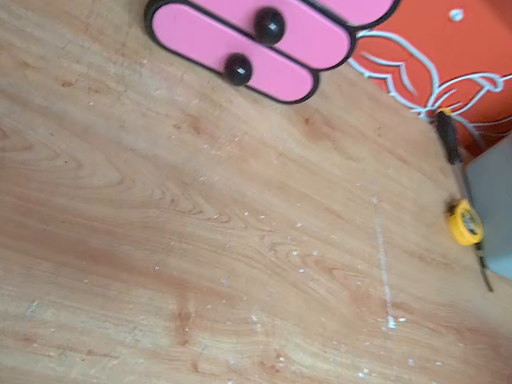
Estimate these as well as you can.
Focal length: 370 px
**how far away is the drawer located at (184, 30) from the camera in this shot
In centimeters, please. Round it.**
around 35 centimeters

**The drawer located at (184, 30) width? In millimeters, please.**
around 48 millimeters

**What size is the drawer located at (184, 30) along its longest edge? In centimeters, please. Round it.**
around 19 centimeters

